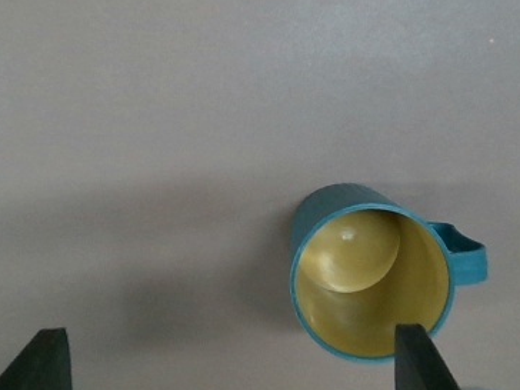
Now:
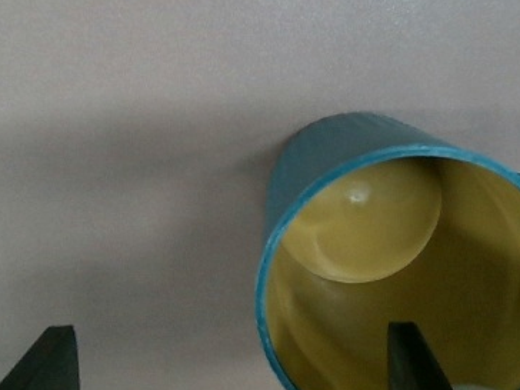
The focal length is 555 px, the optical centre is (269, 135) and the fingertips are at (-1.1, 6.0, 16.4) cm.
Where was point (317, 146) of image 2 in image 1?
[322, 203]
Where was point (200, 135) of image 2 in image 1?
[249, 195]
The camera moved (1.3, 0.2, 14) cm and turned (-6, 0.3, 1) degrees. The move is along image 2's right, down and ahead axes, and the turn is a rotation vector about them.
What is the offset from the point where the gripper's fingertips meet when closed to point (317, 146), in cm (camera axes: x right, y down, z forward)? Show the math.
In image 1: (322, 203)
Lens distortion: small
Corrected for the turn = (322, 203) rotated by (6, -0.3, -1) degrees = (319, 144)
Shift in x = 319 - 317 = 2 px, too small to triangulate
Estimated depth ≈ 18.1 cm
Right of the camera = (x - centre x) × depth / focal length = (317 - 269) × 18.1 / 555 = 1.6 cm
Down from the camera = (y - centre y) × depth / focal length = (146 - 135) × 18.1 / 555 = 0.4 cm
From the fingertips = (right, down, depth) - fingertips = (1.6, 0.4, 18.1) - (-1.1, 6.0, 16.4) = (2.7, -5.6, 1.7) cm
If I closed now, would that point be between the fingertips? no
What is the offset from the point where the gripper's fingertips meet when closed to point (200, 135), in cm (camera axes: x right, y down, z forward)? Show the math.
In image 1: (249, 195)
Lens distortion: small
Corrected for the turn = (249, 195) rotated by (6, -0.3, -1) degrees = (247, 137)
Shift in x = 247 - 200 = 47 px
Pixels from centre = 247 - 269 = -22 px
Depth = (focal length × move right - pixels from centre × move ahead) / shift = (555 × 1.3 - (-22) × 14) / 47 = (721.5 - (-308)) / 47 = 1029.5 / 47 = 21.9 cm
Right of the camera = (x - centre x) × depth / focal length = (200 - 269) × 21.9 / 555 = -2.7 cm
Down from the camera = (y - centre y) × depth / focal length = (135 - 135) × 21.9 / 555 = 0.0 cm
From the fingertips = (right, down, depth) - fingertips = (-2.7, 0.0, 21.9) - (-1.1, 6.0, 16.4) = (-1.6, -6.0, 5.5) cm
If I closed now, would that point be between the fingertips? no
